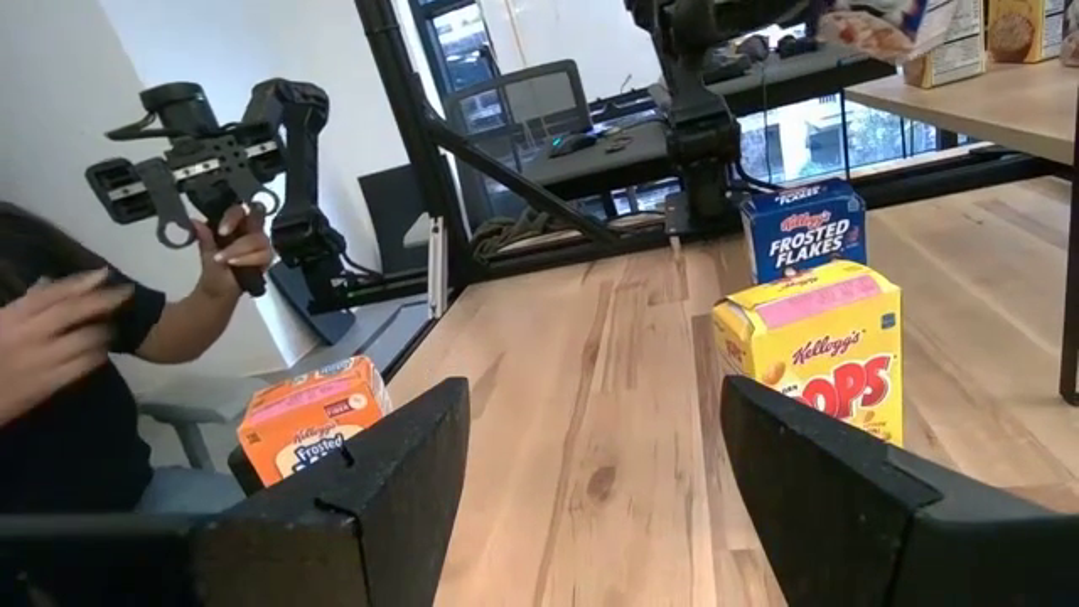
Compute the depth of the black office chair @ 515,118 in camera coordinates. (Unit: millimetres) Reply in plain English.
The depth of the black office chair @ 515,118 is 1880 millimetres.

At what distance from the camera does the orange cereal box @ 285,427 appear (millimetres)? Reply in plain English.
The orange cereal box @ 285,427 sits 294 millimetres from the camera.

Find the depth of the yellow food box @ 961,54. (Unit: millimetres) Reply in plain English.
Measured from the camera, the yellow food box @ 961,54 is 463 millimetres away.

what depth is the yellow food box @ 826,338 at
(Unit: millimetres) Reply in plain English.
Seen from the camera, the yellow food box @ 826,338 lies at a depth of 242 millimetres.

